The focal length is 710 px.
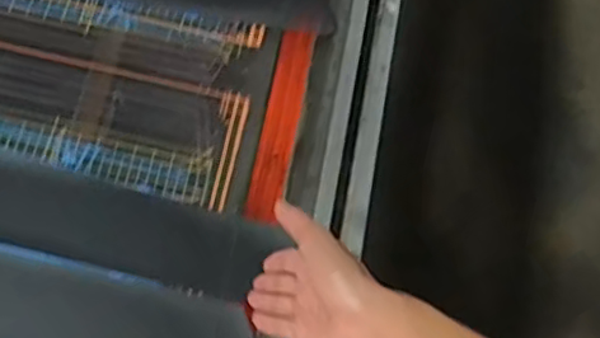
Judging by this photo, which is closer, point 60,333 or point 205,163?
point 60,333

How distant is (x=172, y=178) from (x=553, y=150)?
1255 millimetres

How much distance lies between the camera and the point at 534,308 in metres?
1.639

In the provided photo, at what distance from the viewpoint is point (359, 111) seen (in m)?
0.746

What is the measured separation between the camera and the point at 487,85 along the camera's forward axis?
1.773 metres

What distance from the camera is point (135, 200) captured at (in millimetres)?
699

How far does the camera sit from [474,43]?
180.3 cm

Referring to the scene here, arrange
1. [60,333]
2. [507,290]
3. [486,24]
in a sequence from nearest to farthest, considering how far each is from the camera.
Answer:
[60,333], [507,290], [486,24]

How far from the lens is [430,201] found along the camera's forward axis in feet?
5.398

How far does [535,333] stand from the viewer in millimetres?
1617

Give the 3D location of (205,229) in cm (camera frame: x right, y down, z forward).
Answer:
(-9.4, 6.0, 69.3)

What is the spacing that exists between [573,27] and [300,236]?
1550 millimetres

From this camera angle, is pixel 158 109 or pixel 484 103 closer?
pixel 158 109

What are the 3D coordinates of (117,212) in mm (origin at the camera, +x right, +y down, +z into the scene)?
(-183, 44, 697)

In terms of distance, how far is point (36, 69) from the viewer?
73.7 cm

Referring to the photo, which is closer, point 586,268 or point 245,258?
point 245,258

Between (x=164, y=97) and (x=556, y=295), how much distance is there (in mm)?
1210

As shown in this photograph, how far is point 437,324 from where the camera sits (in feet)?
1.468

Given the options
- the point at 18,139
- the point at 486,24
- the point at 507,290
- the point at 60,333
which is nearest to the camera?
the point at 60,333

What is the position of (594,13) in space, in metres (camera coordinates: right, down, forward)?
(0.723, -0.386, 1.853)

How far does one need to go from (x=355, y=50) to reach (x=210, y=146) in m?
0.187

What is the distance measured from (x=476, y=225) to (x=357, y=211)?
1.015 metres

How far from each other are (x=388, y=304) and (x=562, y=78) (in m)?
1.485
